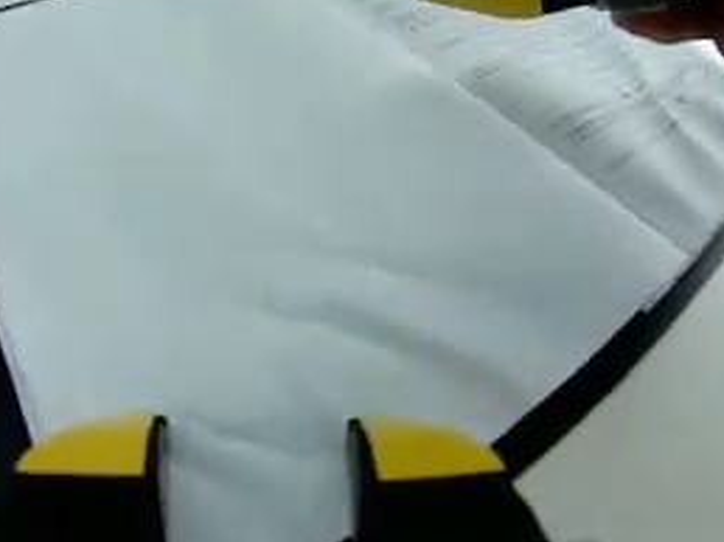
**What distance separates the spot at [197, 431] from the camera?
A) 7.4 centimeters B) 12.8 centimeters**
B)

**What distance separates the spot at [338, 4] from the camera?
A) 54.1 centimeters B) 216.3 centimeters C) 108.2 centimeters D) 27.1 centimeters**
D)

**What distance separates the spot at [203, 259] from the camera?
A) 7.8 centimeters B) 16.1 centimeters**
B)

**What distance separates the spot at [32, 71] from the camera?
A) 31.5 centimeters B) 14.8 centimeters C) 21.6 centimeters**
C)

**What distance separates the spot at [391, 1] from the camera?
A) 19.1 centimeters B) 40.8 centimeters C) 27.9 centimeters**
C)

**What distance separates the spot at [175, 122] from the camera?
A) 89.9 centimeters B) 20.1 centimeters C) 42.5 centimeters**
B)

